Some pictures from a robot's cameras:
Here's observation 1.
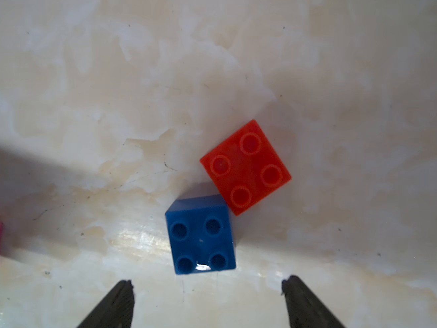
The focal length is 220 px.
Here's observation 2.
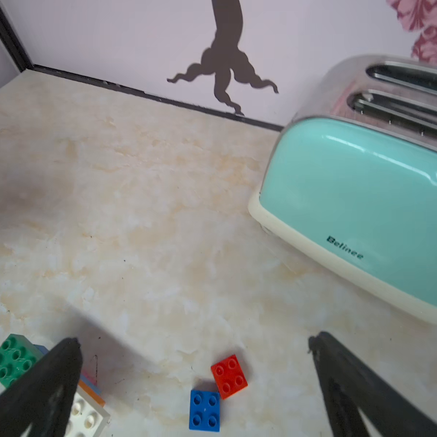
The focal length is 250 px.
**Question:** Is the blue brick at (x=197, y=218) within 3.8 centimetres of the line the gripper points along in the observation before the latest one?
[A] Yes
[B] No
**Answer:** [A]

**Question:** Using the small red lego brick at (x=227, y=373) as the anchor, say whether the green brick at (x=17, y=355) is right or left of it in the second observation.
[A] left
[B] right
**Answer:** [A]

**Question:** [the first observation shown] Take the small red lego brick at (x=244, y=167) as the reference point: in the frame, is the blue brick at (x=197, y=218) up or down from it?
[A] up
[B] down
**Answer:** [B]

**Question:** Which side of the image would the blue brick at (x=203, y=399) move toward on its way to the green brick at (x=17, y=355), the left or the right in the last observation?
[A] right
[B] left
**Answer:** [B]

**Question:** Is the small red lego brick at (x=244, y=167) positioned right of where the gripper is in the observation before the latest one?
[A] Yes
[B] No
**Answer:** [A]

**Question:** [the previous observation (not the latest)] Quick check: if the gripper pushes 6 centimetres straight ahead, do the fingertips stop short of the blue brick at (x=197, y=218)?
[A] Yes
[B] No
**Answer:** [B]

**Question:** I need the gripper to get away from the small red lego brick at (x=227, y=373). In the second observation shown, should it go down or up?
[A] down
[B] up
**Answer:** [B]

